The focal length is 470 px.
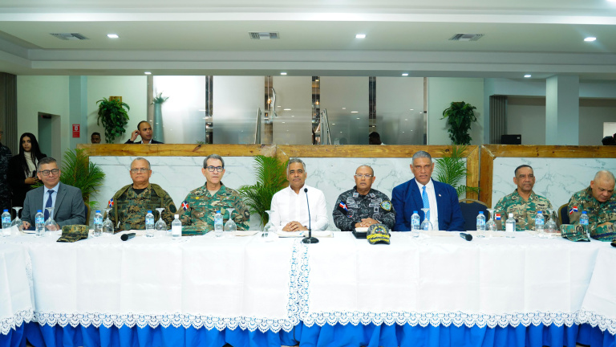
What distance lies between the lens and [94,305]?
8.86 ft

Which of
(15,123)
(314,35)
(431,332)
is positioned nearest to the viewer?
(431,332)

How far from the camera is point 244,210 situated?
3.83m

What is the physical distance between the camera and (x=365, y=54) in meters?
6.81

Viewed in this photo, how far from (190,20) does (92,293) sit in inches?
134

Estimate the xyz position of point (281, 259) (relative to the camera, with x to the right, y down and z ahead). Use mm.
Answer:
(-149, 488, 2707)

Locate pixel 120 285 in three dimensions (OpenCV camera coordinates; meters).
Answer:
(-1.07, 0.64, 2.70)

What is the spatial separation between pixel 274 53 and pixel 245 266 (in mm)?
4655

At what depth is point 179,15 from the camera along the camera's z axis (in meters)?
5.18

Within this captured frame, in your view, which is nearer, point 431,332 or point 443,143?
point 431,332

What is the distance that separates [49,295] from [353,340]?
1.76 meters

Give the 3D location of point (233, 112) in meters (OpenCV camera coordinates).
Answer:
(-1.64, -1.36, 10.48)

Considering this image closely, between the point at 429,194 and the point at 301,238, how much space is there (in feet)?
4.93

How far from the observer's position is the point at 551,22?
5.20m

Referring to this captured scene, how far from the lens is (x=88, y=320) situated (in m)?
2.69

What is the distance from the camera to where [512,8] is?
16.7ft

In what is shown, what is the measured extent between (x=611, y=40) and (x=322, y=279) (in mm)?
5539

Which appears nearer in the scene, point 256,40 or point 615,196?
point 615,196

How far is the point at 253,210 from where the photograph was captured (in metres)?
5.58

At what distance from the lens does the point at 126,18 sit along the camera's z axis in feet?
16.9

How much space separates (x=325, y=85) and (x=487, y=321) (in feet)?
27.3

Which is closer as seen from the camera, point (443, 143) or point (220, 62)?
point (220, 62)

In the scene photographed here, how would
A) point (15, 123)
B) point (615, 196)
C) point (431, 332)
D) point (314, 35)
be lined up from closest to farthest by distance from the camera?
1. point (431, 332)
2. point (615, 196)
3. point (314, 35)
4. point (15, 123)
